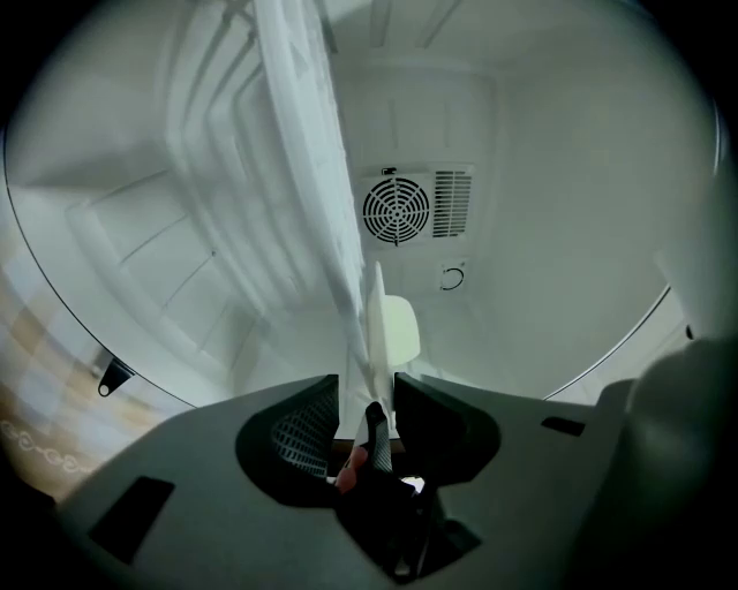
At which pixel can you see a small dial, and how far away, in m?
[453, 277], 0.266 m

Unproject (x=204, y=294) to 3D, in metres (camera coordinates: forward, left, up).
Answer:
(0.177, 0.210, -0.001)

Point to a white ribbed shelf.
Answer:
(306, 173)

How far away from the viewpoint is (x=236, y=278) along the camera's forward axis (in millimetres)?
232

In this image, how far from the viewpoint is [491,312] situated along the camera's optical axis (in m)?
0.228

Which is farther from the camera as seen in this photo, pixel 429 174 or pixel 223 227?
pixel 223 227

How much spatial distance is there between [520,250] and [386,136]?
194mm

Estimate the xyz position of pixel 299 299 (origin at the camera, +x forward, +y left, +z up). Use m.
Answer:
(0.295, 0.120, -0.010)

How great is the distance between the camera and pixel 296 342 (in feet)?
0.899

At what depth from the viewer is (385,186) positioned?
0.558 ft

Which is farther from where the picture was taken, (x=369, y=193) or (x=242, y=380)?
(x=242, y=380)

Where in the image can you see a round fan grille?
[396, 209]

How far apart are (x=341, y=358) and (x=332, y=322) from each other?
0.232 feet

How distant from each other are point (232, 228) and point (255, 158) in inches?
3.95

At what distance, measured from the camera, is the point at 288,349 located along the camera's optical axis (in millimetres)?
266

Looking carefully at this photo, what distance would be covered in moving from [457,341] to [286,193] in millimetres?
305

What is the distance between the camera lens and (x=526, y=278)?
15.8cm

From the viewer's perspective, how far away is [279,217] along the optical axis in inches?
7.82

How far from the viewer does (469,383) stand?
195 mm

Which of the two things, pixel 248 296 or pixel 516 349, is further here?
pixel 248 296
